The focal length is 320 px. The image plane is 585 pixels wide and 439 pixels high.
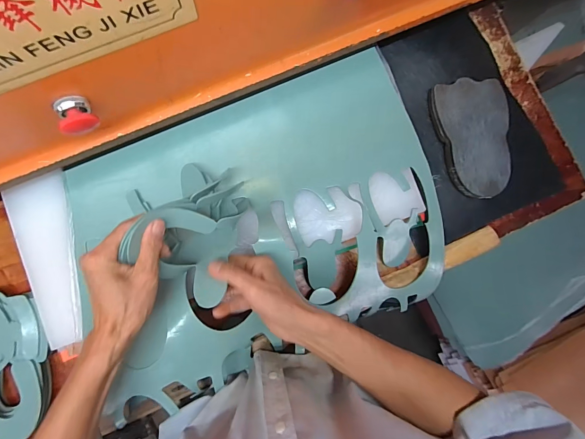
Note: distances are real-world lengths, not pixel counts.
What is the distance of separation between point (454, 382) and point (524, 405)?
61mm

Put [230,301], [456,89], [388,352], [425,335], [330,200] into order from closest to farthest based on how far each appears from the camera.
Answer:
[388,352] < [230,301] < [330,200] < [456,89] < [425,335]

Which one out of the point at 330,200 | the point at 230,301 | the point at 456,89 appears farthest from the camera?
the point at 456,89

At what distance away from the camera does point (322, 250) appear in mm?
500

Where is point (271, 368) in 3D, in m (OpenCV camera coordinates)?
(-0.028, 0.189, 0.412)

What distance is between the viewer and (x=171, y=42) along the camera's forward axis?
0.29 meters

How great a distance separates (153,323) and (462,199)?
533 millimetres

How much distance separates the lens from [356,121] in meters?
0.52

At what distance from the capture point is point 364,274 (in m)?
0.49

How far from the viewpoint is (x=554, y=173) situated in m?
0.59

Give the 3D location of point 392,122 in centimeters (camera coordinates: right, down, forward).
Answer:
(15.9, -15.6, 51.7)

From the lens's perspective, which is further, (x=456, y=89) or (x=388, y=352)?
(x=456, y=89)

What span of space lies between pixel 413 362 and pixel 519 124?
1.511 feet

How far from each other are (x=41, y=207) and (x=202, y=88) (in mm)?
312

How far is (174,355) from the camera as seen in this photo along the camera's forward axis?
412 mm

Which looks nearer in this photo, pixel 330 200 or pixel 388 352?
pixel 388 352

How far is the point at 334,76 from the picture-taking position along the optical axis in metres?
0.51

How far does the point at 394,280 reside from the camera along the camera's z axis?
1.768 ft

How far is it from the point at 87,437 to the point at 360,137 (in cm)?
50.9

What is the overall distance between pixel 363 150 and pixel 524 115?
1.058 ft

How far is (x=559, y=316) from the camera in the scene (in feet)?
3.64

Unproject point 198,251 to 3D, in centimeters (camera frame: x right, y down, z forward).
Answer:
(-13.5, 4.6, 44.8)
